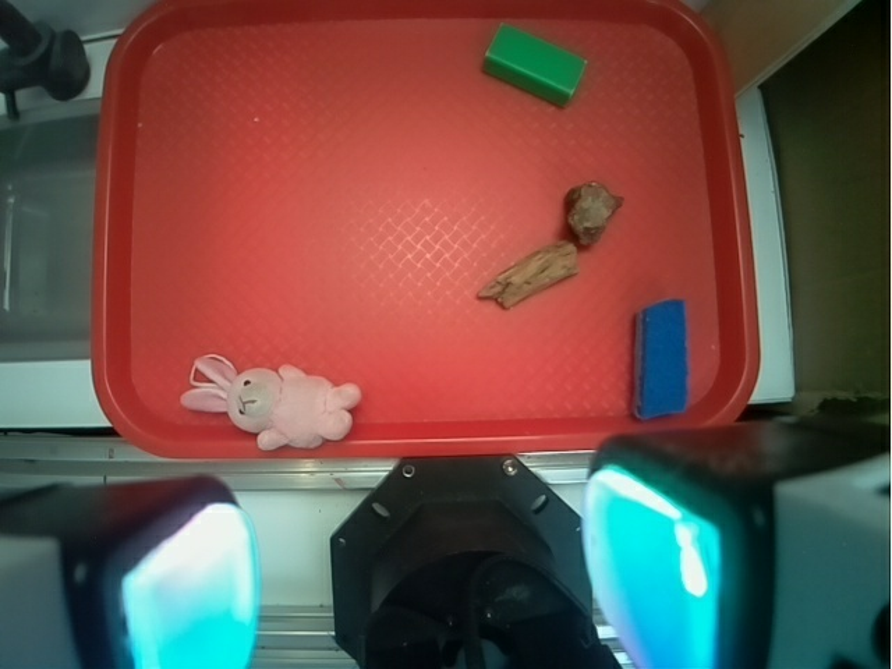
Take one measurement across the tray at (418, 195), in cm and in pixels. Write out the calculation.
Physical span ~ 40.9 cm
Edges: (95, 229), (747, 229)
Span in pixels = 747 - 95 = 652 px
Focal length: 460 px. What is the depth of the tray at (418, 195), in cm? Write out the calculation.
Distance from the camera = focal length * physical span / span in pixels = 460 * 40.9 / 652 = 28.9 cm
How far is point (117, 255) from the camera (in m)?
0.282
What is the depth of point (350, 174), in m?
0.292
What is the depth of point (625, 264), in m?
0.288
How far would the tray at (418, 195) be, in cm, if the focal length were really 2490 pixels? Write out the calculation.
Distance from the camera = focal length * physical span / span in pixels = 2490 * 40.9 / 652 = 156.2 cm
